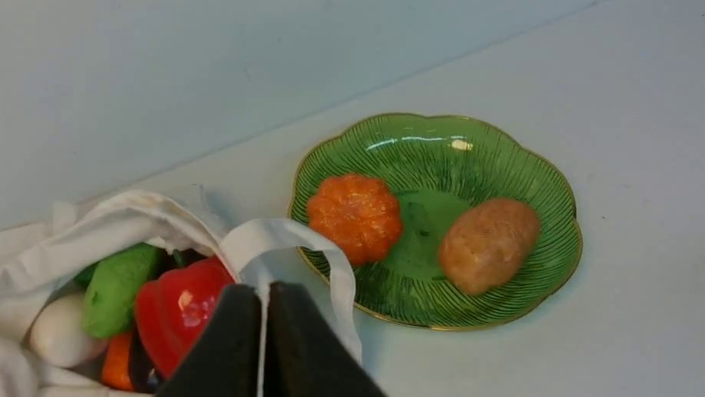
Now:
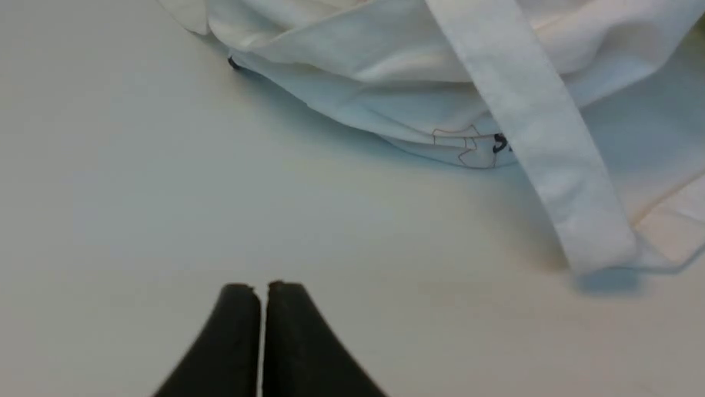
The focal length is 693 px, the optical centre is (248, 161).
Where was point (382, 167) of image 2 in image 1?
out of view
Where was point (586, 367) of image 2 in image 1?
out of view
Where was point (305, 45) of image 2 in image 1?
out of view
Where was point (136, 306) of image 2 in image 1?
out of view
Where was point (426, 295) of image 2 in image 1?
out of view
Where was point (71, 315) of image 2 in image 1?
out of view
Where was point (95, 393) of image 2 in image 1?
out of view
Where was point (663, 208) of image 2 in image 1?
out of view
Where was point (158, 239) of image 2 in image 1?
out of view
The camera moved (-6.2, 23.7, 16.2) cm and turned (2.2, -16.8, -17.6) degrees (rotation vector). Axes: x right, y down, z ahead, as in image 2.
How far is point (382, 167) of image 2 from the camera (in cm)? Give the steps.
Same point in image 1: out of view, so can't triangulate
Depth by eye ≈ 34.8 cm
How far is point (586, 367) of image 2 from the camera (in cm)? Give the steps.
Same point in image 1: out of view, so can't triangulate
Depth by eye ≈ 25.9 cm
